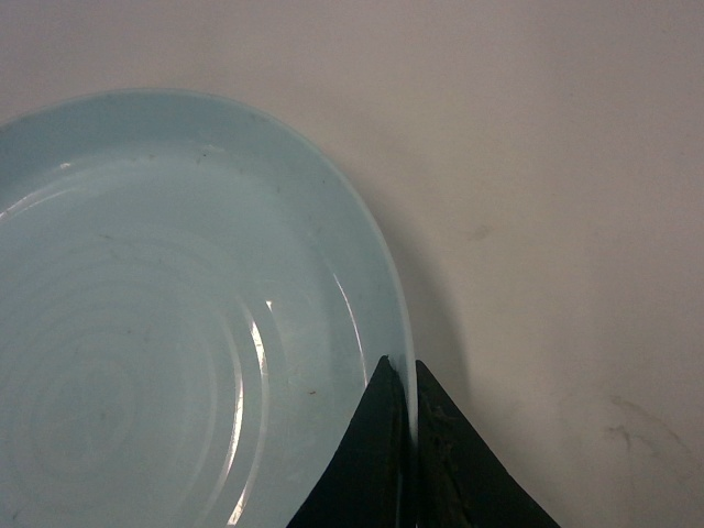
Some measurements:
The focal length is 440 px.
Say the depth of the spot at (314, 460). [centimeters]
Answer:
10.2
Measure how far the pale tray at (166, 309) and the spot at (519, 220) are from each other. [centimeters]
Answer:
10.3
Is the pale tray at (166, 309) more remote from the camera than the spot at (394, 77)? Write 1 for yes and 0 for no.
Answer:
0
Find the depth of the spot at (323, 438). [centimeters]
Answer:
10.3
